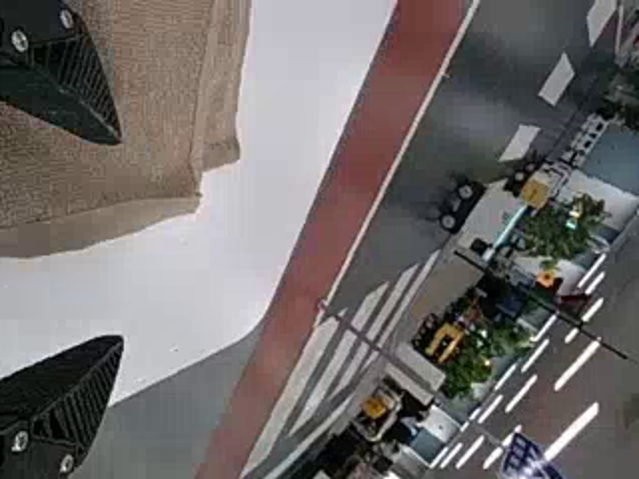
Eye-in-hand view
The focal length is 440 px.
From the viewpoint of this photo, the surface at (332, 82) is 0.36 m away.
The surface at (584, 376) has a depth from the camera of 7.08 m.
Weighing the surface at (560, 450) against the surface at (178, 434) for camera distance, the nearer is the surface at (178, 434).
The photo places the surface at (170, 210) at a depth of 0.27 m.
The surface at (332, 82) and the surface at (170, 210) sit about 0.18 m from each other.
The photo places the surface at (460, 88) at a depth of 3.22 m.
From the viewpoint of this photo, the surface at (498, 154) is 5.88 m away.
